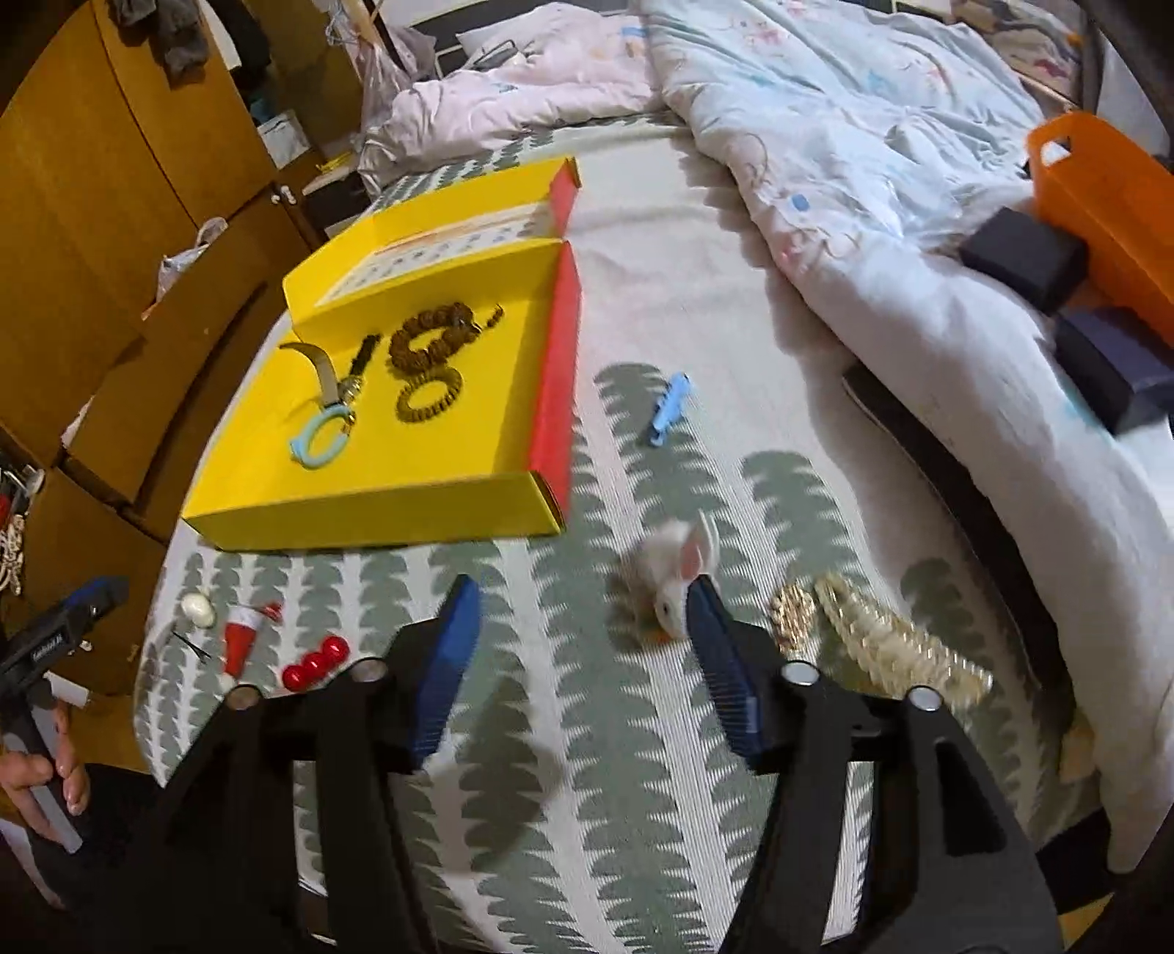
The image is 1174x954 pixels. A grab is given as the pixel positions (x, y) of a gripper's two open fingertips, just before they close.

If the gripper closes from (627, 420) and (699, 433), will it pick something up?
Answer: Yes

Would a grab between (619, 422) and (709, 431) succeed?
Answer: Yes

